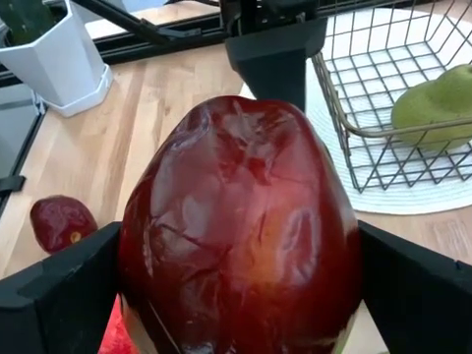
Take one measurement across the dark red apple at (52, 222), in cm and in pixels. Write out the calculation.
Physical span ≈ 6.2 cm
Opposite edges: (34, 232), (86, 206)
Apparent span = sqrt((86 - 34)^2 + (232 - 206)^2) = 58 px
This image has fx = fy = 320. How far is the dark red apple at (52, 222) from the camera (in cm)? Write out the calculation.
Depth = focal length * physical span / apparent span = 320 * 6.2 / 58 = 34.2 cm
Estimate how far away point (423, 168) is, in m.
0.343
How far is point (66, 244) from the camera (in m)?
0.352
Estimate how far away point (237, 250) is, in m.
0.073
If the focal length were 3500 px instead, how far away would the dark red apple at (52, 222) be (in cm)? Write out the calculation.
Depth = focal length * physical span / apparent span = 3500 * 6.2 / 58 = 374.1 cm
